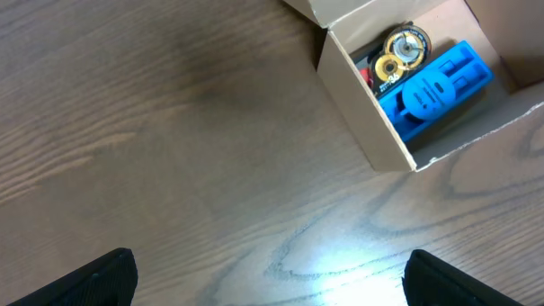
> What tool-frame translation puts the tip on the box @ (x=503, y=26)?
The fingertips need to go 24.5 centimetres to the right, 6.7 centimetres up and 26.1 centimetres forward.
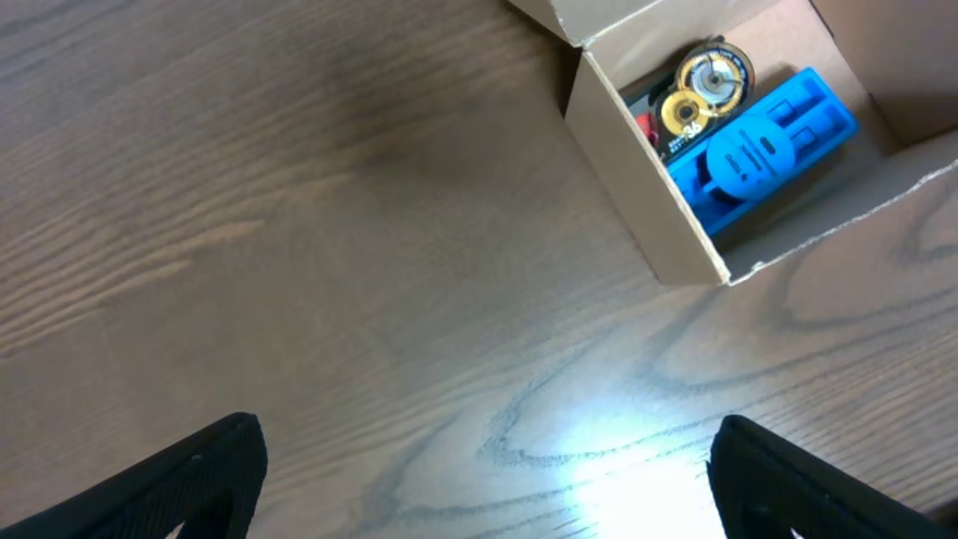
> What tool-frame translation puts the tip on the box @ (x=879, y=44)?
The fingertips need to go 24.5 centimetres to the right, 6.7 centimetres up and 25.9 centimetres forward.
